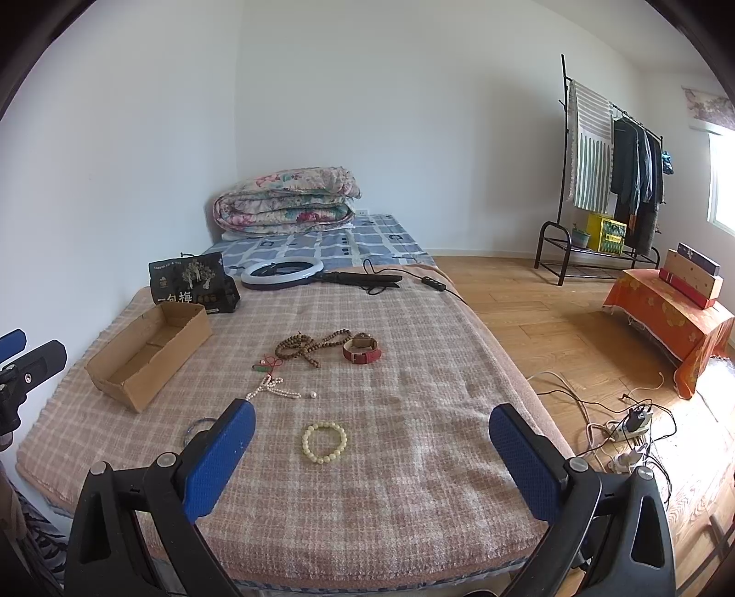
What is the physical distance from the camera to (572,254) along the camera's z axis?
1.853 meters

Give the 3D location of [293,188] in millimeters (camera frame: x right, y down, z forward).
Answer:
(-363, -619, 1204)

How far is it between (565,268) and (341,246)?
4.743 ft

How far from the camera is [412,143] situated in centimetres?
156.6

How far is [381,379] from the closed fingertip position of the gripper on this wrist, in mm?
302

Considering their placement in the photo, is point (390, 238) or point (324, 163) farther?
point (324, 163)

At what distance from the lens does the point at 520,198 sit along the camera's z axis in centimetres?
178.6

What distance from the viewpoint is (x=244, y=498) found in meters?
0.247

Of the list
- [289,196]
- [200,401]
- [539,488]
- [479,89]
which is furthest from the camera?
[479,89]

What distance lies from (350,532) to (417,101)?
2.043 meters

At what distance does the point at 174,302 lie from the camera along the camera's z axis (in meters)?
0.521

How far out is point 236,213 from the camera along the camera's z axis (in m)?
1.238

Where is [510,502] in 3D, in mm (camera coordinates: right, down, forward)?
(154, 202, 235)

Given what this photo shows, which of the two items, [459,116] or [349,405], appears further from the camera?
[459,116]

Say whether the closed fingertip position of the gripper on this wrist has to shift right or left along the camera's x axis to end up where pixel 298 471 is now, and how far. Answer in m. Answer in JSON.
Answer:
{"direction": "left", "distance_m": 0.084}

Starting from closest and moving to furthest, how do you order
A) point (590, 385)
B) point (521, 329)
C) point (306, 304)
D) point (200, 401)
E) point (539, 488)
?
point (539, 488) → point (200, 401) → point (306, 304) → point (590, 385) → point (521, 329)

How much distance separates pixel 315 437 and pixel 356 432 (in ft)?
0.173

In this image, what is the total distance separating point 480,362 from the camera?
0.450 meters

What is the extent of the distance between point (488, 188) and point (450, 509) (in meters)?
2.036

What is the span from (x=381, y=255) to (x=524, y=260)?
1.570m

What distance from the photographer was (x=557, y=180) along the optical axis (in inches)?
67.22

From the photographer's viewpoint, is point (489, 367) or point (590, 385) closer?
point (489, 367)

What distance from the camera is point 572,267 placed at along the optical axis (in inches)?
72.06

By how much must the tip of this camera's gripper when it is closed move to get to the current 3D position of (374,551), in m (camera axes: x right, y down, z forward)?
(0.003, 0.185, 0.072)

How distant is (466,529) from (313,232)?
1.345 m

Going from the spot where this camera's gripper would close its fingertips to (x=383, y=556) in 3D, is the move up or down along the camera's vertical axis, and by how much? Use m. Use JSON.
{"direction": "down", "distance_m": 0.188}

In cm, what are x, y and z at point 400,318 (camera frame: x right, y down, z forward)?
(6.2, -0.2, 57.9)
